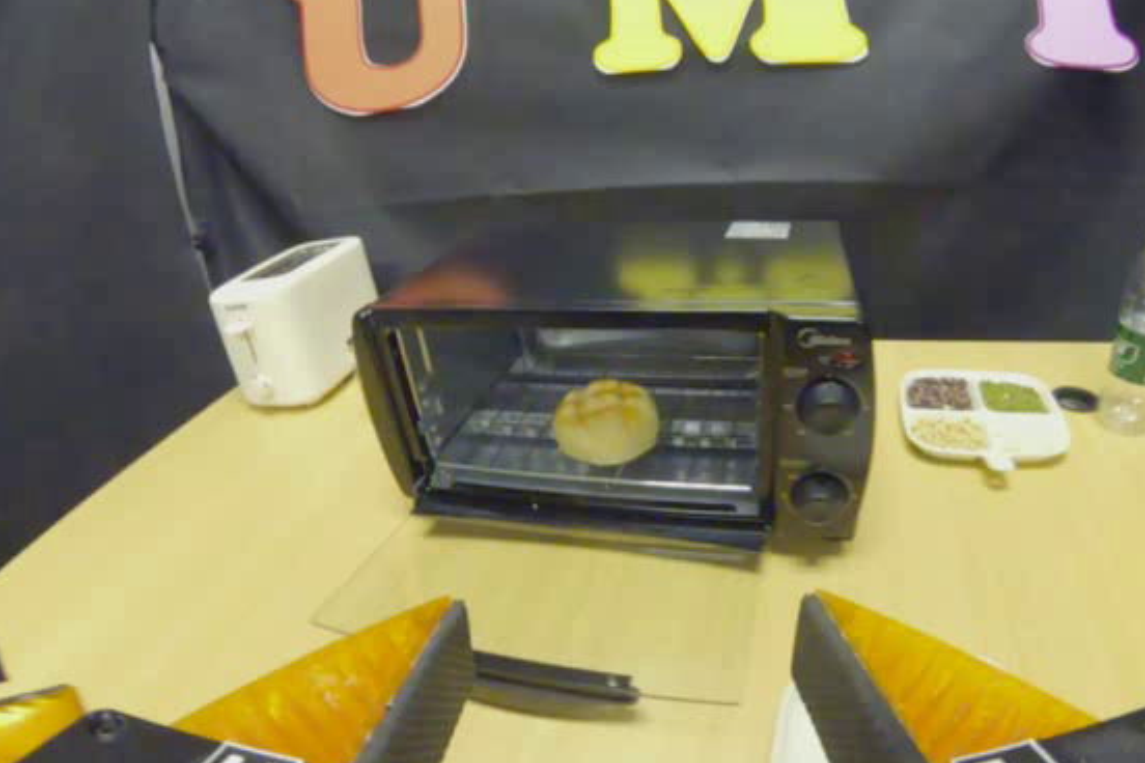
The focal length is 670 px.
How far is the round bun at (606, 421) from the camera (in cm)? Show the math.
Real size ~ 7.8 cm
Edge pixels: (552, 421), (658, 421)
Size in the image = 658 - 552 = 106 px
Distance from the camera = focal length * real size / size in the image = 670 * 7.8 / 106 = 49.3 cm
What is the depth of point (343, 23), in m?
0.802
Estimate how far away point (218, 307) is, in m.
0.640
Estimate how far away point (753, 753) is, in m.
0.286
